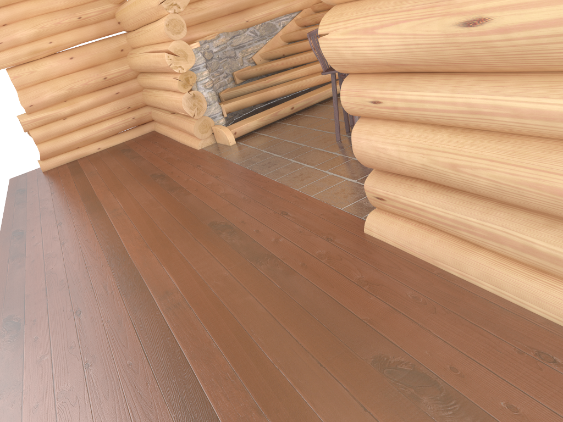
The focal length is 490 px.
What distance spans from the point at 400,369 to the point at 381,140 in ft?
4.85

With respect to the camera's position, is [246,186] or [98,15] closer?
[246,186]

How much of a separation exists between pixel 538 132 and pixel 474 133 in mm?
423

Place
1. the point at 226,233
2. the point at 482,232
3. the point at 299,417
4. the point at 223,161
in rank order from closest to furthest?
the point at 299,417, the point at 482,232, the point at 226,233, the point at 223,161

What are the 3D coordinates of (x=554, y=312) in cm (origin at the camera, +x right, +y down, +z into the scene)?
(134, 50, 239)

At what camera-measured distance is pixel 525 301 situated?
253 centimetres

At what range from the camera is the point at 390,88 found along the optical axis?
9.66 ft

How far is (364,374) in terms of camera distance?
2.45 metres

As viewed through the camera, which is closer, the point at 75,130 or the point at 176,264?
the point at 176,264

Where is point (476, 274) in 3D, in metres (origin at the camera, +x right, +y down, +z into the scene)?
(1.12, 0.37, 2.81)

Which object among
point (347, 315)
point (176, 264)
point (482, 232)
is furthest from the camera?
point (176, 264)

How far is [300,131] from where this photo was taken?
6.96 metres

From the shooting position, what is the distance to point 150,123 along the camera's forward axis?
10277 millimetres

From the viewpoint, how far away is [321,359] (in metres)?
2.63

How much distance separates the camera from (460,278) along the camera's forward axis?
2.93 metres

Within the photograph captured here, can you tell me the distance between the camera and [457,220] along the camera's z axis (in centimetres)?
287

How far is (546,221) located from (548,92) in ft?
2.24

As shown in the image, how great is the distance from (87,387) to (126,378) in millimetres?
256

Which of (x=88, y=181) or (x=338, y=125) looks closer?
(x=338, y=125)

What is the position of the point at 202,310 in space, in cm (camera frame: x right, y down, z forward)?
(-55, 70, 341)

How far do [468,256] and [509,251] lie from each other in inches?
11.8

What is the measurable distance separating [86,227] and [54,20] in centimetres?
522

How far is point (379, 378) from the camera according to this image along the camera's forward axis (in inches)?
94.4
